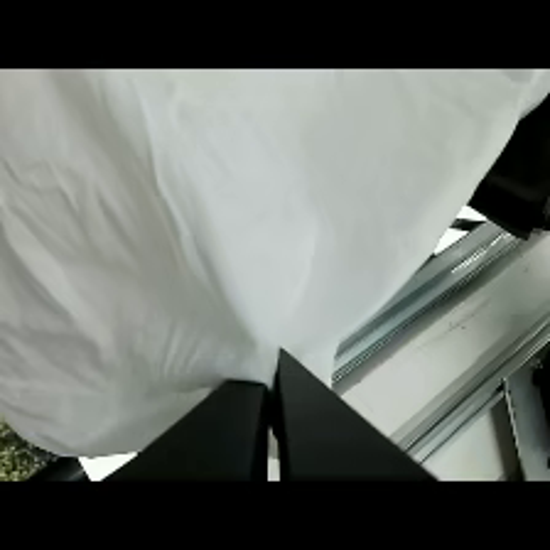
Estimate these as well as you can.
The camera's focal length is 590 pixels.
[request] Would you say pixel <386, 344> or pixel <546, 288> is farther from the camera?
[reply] Pixel <546, 288>.
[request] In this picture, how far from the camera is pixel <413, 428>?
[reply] 46.2 cm.
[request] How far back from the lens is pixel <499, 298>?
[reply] 50.2 cm.
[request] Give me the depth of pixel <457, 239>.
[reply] 46.5 cm.
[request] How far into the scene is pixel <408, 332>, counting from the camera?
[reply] 44.7 cm.
